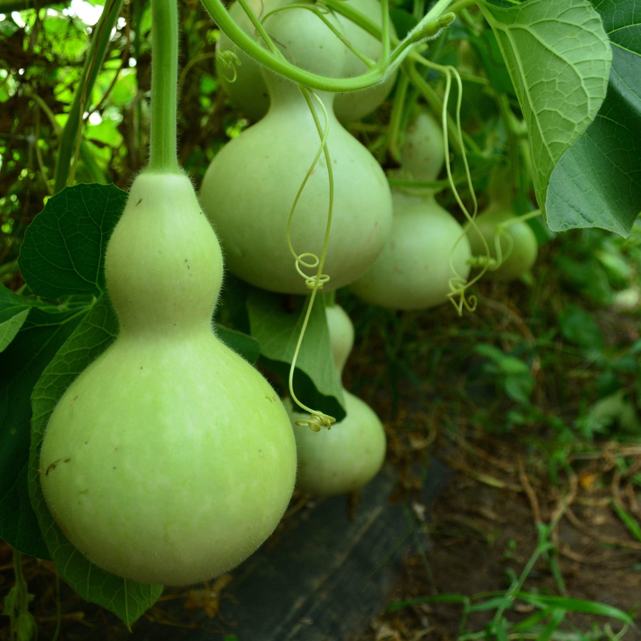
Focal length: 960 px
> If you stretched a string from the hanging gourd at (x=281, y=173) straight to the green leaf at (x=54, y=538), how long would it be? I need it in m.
I get 0.27 m.
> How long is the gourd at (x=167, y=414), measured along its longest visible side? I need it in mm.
Probably 228 mm.
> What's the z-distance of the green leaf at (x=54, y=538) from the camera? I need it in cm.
Depth: 58 cm.
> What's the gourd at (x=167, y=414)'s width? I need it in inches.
Best guess: 5 in.
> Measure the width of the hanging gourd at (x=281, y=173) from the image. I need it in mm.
The hanging gourd at (x=281, y=173): about 121 mm.
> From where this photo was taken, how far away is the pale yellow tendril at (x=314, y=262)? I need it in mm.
It's 641 mm away.
